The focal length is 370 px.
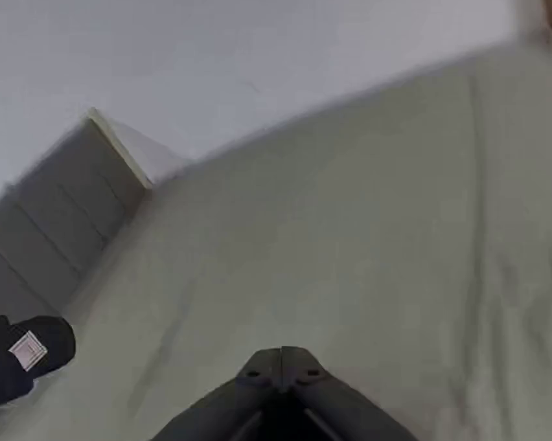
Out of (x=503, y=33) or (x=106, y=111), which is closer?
(x=503, y=33)

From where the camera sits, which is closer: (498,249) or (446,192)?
(498,249)

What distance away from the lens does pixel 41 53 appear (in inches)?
45.11

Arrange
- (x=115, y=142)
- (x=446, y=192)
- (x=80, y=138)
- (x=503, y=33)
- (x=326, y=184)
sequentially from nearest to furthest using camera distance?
(x=446, y=192), (x=326, y=184), (x=503, y=33), (x=80, y=138), (x=115, y=142)

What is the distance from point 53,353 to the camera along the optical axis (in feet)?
0.648

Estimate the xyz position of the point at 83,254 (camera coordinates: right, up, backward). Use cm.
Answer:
(-61.4, -11.5, -107.0)

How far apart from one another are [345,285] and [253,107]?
81.3 centimetres

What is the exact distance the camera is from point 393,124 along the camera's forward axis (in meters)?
0.779

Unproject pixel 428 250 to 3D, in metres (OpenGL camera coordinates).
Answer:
(0.206, -0.043, -0.469)

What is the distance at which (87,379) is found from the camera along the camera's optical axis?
63.1 cm

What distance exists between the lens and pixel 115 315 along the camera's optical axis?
30.44 inches

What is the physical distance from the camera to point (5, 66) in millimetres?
1206

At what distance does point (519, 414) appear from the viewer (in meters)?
0.260

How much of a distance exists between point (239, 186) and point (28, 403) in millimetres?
760

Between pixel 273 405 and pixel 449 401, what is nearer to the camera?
pixel 273 405

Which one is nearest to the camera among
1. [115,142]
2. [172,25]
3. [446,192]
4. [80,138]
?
[446,192]

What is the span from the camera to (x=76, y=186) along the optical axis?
1.115 m

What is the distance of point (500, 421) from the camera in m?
0.266

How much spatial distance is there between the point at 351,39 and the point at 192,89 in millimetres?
541

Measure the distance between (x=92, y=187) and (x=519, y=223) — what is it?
1222 millimetres

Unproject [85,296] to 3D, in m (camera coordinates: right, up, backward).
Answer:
(-0.531, -0.219, -0.932)

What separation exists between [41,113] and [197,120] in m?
0.760

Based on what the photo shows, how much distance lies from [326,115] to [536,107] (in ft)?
1.933
